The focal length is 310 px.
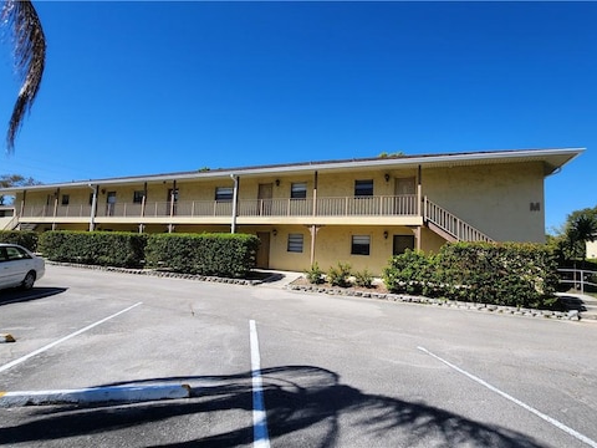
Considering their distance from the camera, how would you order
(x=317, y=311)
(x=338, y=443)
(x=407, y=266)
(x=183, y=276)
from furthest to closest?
(x=183, y=276)
(x=407, y=266)
(x=317, y=311)
(x=338, y=443)

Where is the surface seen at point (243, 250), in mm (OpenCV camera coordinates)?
(-2270, 1139, 13585)

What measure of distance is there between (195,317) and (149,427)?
445cm

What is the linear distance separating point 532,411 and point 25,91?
22.0 ft

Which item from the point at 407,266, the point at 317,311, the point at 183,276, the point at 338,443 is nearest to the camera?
the point at 338,443

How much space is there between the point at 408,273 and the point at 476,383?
6.90 metres

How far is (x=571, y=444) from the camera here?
2.63 meters

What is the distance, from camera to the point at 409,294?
10613 millimetres

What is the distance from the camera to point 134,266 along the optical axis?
17.2 meters

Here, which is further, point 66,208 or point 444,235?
point 66,208

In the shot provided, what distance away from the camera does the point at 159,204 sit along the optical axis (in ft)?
68.8

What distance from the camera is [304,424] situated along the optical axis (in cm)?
300

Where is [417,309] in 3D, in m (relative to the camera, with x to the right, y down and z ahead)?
(3.59, 2.54, 8.93)

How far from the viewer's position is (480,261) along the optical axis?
374 inches

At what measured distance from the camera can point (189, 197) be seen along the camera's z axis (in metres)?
20.7

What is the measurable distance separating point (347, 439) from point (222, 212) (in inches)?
649

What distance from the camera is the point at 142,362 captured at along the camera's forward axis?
4687 mm

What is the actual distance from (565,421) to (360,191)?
1310 cm

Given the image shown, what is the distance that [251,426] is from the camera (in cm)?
298

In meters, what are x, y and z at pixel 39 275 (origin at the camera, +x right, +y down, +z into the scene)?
(-7.97, 1.60, 10.56)

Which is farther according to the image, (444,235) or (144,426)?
(444,235)

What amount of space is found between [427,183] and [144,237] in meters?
14.4
